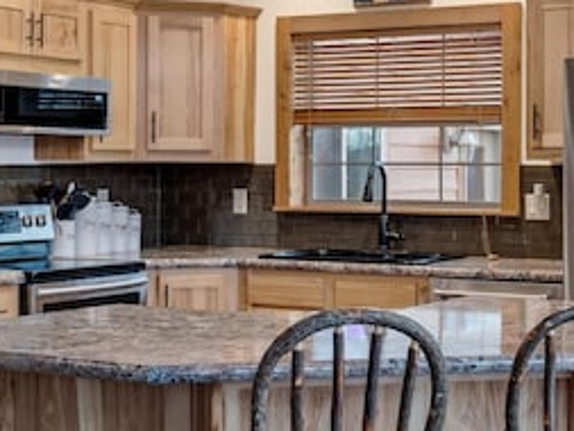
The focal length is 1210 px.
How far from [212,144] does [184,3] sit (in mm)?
730

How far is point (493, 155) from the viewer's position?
19.5 ft

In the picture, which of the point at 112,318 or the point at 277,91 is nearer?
the point at 112,318

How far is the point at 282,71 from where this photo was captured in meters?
6.34

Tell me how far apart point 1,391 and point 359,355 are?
87cm

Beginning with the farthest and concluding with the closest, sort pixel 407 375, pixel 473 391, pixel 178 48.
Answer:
1. pixel 178 48
2. pixel 473 391
3. pixel 407 375

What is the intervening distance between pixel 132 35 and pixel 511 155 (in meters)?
1.93

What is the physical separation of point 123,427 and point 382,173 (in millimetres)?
3638

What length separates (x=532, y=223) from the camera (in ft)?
19.0

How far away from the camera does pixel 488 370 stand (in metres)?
2.58

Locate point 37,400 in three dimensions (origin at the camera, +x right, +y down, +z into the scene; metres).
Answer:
(-0.57, 0.42, 2.82)

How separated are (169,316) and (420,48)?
317 cm

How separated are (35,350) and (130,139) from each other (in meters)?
3.33

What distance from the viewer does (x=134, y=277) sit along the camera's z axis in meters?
5.57

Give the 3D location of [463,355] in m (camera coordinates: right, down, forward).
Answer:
(0.38, 0.30, 2.61)

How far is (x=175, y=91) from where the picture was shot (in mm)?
6083

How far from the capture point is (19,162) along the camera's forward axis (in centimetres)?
577

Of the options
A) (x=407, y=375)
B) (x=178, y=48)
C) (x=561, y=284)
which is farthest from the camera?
(x=178, y=48)

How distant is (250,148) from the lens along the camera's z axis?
6423mm

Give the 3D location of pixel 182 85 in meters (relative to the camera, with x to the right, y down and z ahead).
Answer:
(-0.52, -0.66, 6.10)

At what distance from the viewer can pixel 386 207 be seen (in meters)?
6.12

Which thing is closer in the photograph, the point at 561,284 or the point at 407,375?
the point at 407,375
